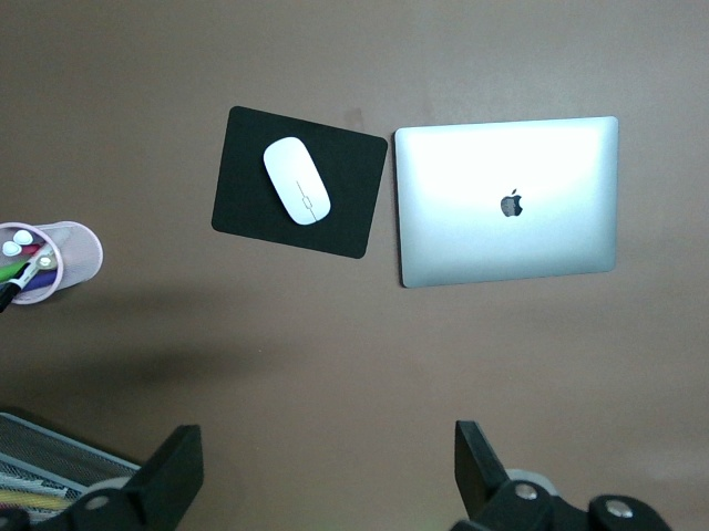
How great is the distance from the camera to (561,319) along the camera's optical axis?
0.615 m

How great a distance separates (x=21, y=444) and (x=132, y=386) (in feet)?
0.476

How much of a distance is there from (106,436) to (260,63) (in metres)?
0.552

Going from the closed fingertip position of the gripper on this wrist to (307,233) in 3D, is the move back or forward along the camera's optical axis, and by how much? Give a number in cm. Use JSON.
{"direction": "forward", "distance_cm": 40.9}

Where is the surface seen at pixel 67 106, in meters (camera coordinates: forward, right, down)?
(0.530, -0.363, -0.204)

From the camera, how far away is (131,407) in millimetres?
598

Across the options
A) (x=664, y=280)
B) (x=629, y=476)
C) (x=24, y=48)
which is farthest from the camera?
(x=629, y=476)

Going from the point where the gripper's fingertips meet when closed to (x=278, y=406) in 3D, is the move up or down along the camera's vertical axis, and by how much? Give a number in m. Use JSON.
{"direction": "down", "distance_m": 0.132}

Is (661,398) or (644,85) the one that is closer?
(644,85)

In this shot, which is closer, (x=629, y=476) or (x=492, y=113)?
(x=492, y=113)

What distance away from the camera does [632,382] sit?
63.7 centimetres

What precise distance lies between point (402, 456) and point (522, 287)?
0.996 ft

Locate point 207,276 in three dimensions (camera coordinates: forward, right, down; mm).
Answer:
(575, -202, 8)

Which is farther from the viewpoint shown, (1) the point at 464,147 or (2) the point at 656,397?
(2) the point at 656,397

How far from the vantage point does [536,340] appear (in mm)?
617

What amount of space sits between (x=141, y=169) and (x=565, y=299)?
0.603 m

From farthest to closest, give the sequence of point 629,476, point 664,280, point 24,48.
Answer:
point 629,476 → point 664,280 → point 24,48

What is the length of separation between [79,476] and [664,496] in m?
0.861

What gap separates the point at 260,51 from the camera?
0.534 meters

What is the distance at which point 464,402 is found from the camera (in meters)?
0.627

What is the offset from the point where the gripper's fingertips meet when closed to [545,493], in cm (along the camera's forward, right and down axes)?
(-6.1, 5.6, -0.8)

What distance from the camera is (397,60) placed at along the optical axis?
545 millimetres

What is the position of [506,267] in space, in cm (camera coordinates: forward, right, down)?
(58.9, 20.4, -0.4)

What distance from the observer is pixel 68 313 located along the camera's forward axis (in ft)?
1.878

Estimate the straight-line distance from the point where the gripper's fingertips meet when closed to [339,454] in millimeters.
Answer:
509

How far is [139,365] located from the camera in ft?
1.934

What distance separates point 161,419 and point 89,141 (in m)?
0.387
